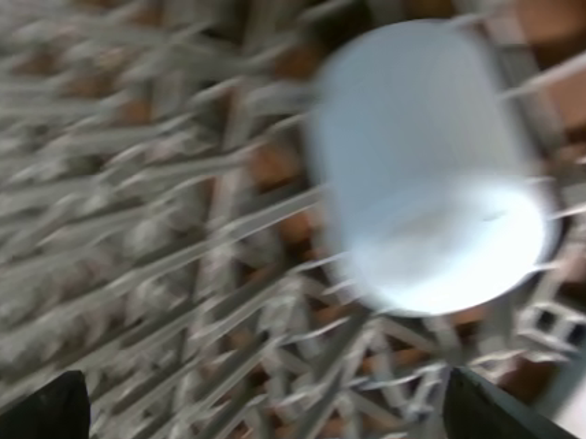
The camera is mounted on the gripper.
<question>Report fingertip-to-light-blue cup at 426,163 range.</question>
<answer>About 7.4 cm.</answer>
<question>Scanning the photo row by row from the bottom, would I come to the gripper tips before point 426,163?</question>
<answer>Yes.</answer>
